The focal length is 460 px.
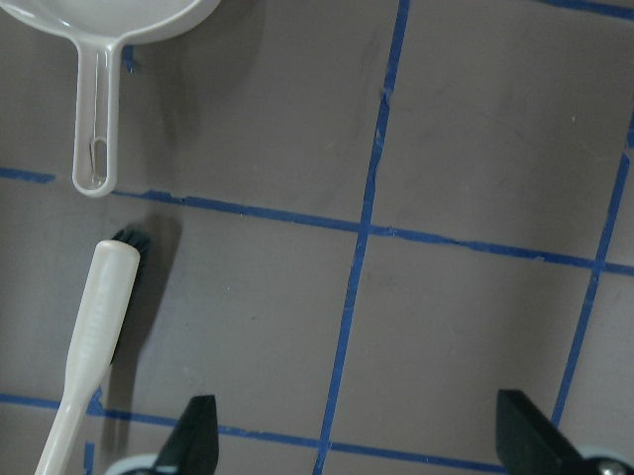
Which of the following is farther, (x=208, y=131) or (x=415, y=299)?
(x=415, y=299)

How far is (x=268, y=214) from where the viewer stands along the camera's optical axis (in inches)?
18.10

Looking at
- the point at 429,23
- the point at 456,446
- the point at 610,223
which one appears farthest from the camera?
the point at 456,446

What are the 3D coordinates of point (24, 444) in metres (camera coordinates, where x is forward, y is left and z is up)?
(0.510, 0.329, -0.232)

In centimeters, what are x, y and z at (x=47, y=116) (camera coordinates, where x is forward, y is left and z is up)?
(44.4, 26.3, 11.7)

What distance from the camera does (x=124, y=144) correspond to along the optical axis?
448 mm

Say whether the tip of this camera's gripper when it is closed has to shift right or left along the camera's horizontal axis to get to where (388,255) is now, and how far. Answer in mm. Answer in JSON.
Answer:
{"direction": "right", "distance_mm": 59}

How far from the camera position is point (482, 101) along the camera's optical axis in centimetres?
43.6

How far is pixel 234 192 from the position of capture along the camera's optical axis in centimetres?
45.6

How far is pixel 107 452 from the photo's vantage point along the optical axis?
51.1cm

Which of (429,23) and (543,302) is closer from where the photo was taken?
(429,23)

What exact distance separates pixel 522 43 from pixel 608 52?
0.271 ft

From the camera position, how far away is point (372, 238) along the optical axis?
1.521ft

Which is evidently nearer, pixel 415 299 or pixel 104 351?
pixel 104 351

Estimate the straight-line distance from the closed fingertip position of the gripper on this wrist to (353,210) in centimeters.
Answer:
31.1

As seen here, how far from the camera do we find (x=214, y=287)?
474mm

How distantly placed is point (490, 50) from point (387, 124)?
0.377 feet

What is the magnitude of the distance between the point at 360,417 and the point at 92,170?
1.208 ft

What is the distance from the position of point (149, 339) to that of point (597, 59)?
1.712 ft

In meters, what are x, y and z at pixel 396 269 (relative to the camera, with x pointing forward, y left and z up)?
(0.470, -0.079, -0.033)

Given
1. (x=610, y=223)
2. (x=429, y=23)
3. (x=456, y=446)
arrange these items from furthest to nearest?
(x=456, y=446), (x=610, y=223), (x=429, y=23)

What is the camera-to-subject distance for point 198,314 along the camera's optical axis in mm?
480

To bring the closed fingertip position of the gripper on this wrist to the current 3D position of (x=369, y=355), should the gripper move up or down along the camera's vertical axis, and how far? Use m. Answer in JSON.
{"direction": "down", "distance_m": 0.067}

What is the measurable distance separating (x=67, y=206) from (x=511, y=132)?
441mm

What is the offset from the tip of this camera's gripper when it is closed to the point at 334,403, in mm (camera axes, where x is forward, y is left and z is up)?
(337, -5, -122)

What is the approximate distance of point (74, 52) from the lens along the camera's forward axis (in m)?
0.434

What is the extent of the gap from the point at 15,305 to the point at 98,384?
138 mm
